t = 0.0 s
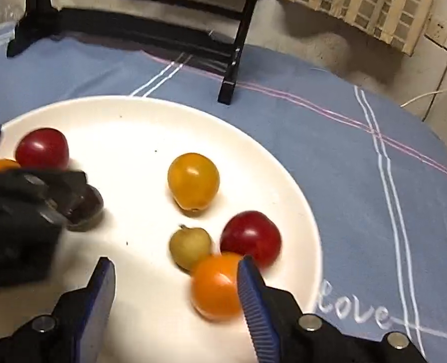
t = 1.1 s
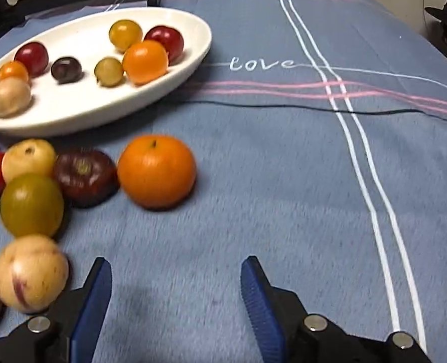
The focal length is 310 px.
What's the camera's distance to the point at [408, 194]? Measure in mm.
177
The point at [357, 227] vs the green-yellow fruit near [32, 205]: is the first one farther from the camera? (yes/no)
yes
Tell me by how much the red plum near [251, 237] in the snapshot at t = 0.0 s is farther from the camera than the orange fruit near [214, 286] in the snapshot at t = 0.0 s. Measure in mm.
26
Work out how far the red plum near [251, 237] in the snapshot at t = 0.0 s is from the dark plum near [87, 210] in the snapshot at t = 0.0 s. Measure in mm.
99
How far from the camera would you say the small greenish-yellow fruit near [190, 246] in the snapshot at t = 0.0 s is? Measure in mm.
175
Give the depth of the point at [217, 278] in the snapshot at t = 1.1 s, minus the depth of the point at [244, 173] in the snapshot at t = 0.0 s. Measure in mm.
-111
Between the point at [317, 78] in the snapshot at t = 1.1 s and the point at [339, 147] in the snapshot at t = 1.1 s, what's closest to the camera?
point at [339, 147] in the snapshot at t = 1.1 s
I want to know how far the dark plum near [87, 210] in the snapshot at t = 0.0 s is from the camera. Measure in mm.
172
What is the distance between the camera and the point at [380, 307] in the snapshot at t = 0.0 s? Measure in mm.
202
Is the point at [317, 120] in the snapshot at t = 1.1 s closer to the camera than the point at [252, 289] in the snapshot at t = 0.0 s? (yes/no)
no
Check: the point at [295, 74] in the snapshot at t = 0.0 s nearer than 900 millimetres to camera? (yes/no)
yes
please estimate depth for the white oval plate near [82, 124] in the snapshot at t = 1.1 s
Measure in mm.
197
